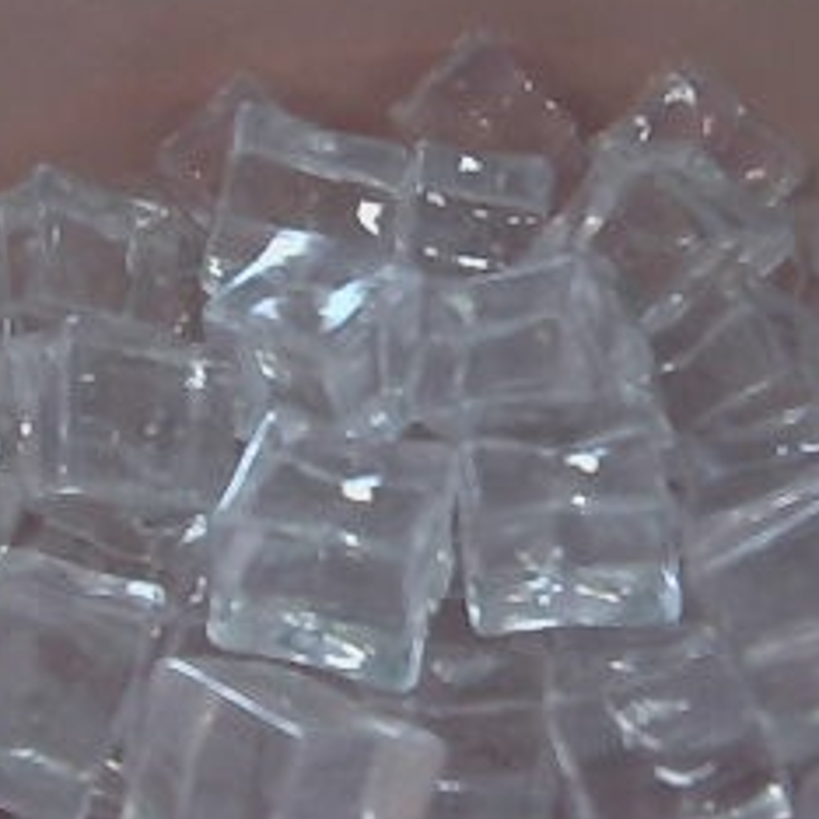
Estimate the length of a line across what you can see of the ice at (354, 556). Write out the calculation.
True size: about 3.0 cm
Edges: (210, 532), (448, 572)
Apparent size = sqrt((448 - 210)^2 + (572 - 532)^2) = 241 px
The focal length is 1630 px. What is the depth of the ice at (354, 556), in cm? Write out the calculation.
Distance = focal length * true size / apparent size = 1630 * 3.0 / 241 = 20.3 cm
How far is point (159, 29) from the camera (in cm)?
27.2
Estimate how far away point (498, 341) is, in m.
0.214
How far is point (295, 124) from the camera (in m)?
0.252
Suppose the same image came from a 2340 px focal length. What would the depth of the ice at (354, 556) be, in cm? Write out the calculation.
Distance = focal length * true size / apparent size = 2340 * 3.0 / 241 = 29.1 cm
